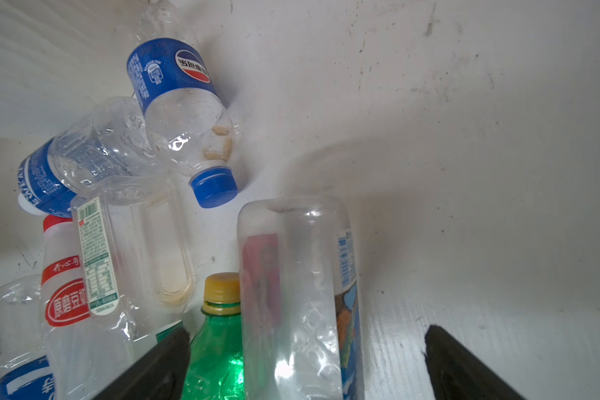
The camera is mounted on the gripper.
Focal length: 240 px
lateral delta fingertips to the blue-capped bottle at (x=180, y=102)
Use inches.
3.5 in left

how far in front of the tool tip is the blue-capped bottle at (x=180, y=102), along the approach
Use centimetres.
11.5 cm

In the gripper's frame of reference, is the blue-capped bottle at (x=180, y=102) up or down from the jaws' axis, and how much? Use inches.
3.0 in up

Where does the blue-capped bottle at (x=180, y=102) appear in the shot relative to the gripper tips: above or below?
above

